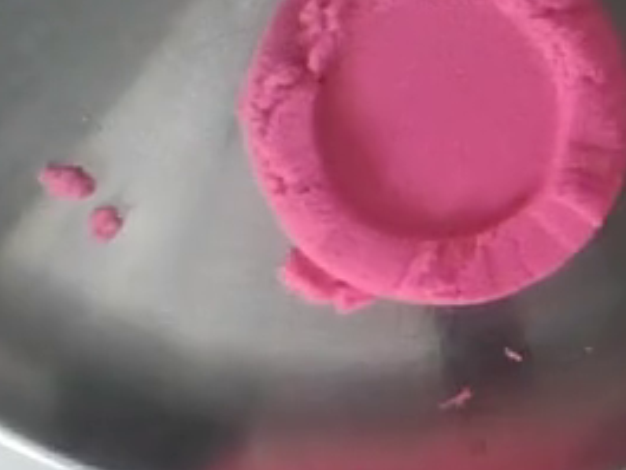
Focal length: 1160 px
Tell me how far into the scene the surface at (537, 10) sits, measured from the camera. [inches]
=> Approximately 7.2 in.
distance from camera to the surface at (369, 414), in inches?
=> Close to 8.5 in.
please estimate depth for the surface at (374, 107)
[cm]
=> The camera is 18.6 cm from the surface at (374, 107).
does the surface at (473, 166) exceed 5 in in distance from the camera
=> yes
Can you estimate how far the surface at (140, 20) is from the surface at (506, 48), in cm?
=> They're about 6.8 cm apart.
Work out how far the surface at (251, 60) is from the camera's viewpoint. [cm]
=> I'd say 21.0 cm.
